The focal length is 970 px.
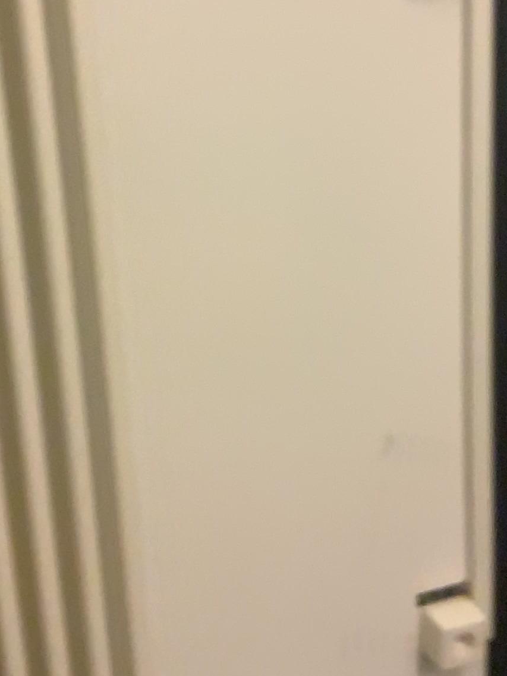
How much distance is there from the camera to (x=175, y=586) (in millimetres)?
1268

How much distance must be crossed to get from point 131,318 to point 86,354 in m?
0.08

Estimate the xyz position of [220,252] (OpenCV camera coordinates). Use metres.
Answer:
(-0.04, -0.10, 1.15)

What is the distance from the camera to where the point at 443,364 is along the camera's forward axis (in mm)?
1305

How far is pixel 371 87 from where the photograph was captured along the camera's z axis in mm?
1157

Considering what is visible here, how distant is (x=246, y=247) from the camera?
1163 mm

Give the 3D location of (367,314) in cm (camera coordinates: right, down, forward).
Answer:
(15, -3, 125)

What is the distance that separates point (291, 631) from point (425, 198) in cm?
61

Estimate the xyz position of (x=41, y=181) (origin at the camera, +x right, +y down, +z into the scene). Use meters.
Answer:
(-0.22, -0.16, 0.99)

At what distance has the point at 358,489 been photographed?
1.32m

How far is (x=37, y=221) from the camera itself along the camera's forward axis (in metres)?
1.03

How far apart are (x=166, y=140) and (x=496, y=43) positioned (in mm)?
471

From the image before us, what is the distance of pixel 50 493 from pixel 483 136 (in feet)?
2.30

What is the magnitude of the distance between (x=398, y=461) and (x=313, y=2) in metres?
0.61

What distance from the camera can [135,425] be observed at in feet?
3.88

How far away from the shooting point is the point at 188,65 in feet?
3.52

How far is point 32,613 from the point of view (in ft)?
3.73
